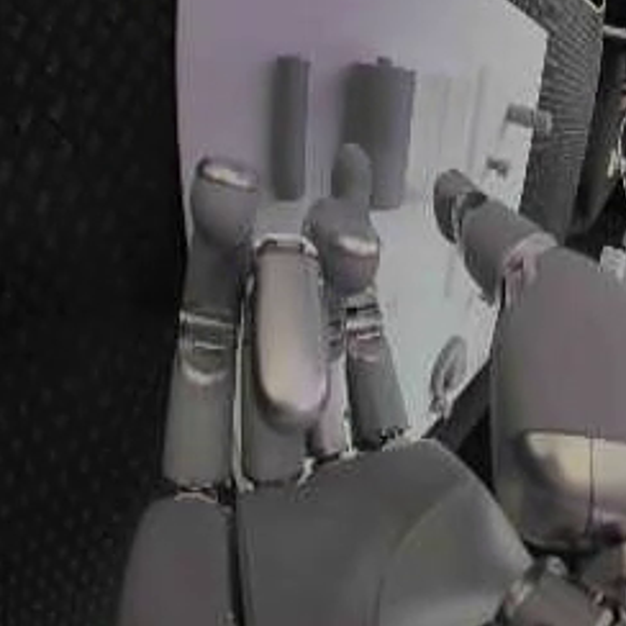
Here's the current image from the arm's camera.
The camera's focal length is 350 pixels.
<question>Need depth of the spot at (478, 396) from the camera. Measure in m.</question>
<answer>approximately 0.524 m</answer>
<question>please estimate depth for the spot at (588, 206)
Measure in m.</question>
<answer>approximately 1.128 m</answer>
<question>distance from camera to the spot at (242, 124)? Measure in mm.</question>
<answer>approximately 141 mm</answer>
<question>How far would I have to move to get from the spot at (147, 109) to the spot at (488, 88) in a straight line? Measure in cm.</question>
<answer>approximately 25.5 cm</answer>
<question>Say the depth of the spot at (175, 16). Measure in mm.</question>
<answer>approximately 110 mm</answer>
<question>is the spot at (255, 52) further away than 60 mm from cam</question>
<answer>yes</answer>
